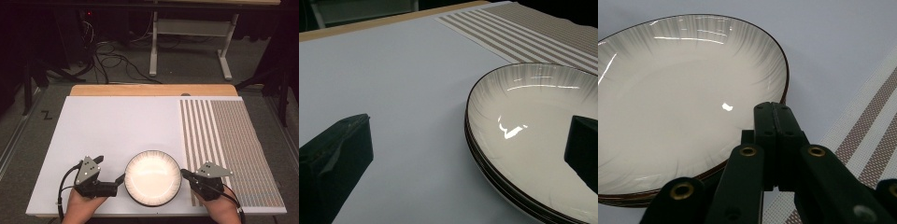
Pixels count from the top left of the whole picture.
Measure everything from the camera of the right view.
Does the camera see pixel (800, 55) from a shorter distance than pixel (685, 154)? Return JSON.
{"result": false}
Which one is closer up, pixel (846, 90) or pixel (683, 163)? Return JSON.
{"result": "pixel (683, 163)"}
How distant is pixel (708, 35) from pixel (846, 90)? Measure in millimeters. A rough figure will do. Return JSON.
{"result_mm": 151}
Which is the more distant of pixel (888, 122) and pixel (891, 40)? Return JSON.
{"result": "pixel (891, 40)"}
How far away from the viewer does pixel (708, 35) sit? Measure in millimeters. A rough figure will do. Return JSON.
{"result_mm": 214}
